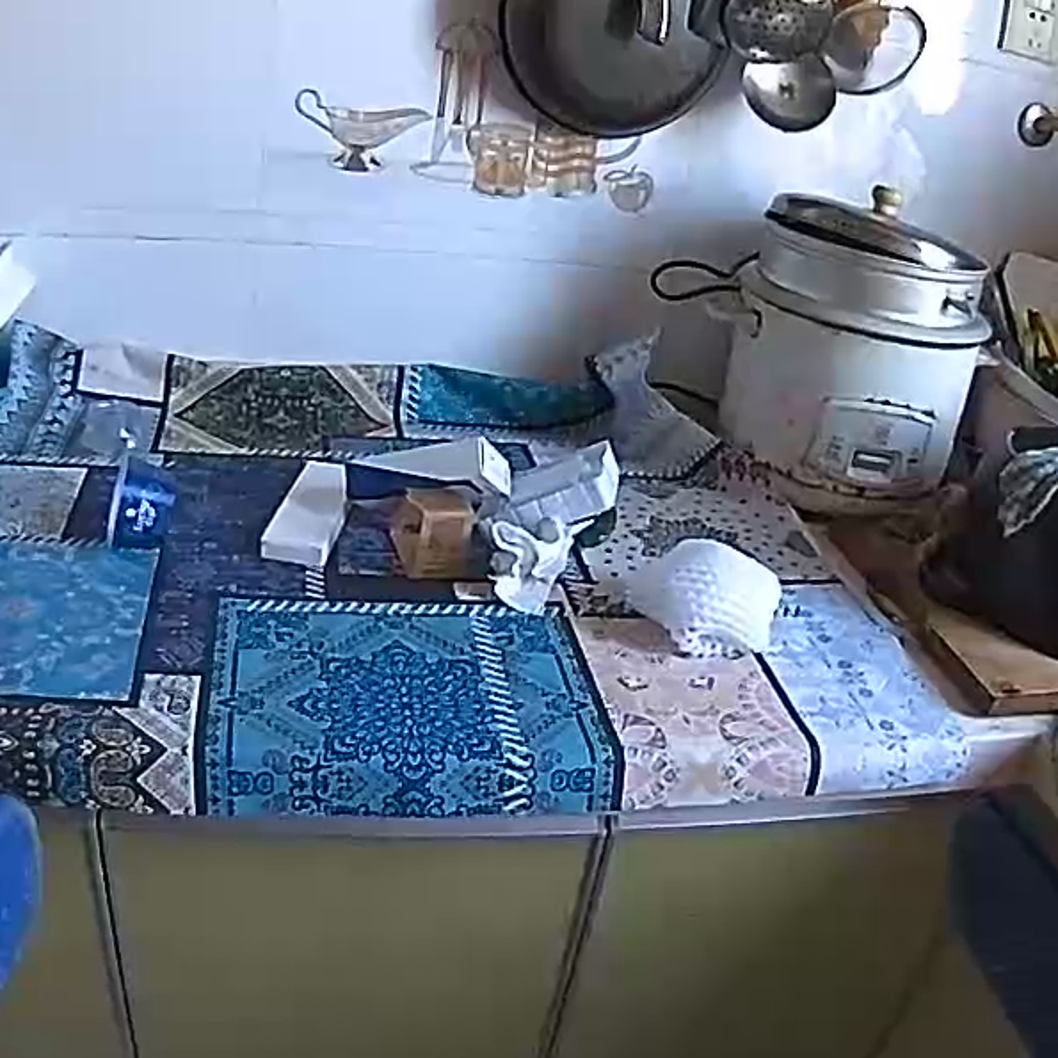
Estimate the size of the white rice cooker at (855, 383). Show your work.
Actual size ≈ 27.7 cm
Opposite edges: (843, 202), (865, 509)
Apparent size = √((865 − 843)² + (509 − 202)²) = 308 px
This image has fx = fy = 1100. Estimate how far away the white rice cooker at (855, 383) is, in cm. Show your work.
Depth = focal length × actual size ÷ apparent size = 1100 × 27.7 ÷ 308 = 98.9 cm
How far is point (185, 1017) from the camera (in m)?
0.726
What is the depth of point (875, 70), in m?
0.993
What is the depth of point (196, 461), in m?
0.954
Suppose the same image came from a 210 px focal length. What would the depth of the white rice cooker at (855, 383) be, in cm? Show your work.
Depth = focal length × actual size ÷ apparent size = 210 × 27.7 ÷ 308 = 18.9 cm
